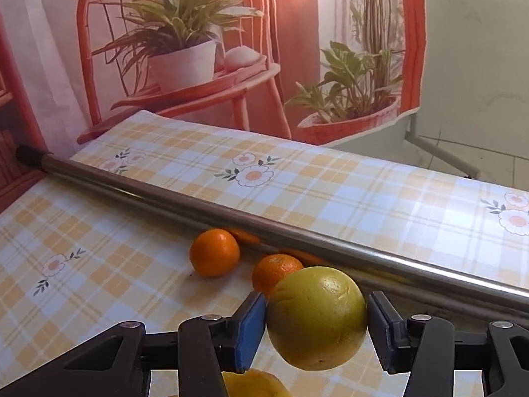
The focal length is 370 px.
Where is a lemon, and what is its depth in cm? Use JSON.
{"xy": [316, 316], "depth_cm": 12.2}
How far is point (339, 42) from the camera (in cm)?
84.6
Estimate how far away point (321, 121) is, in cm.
94.4
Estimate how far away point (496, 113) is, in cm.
114.6
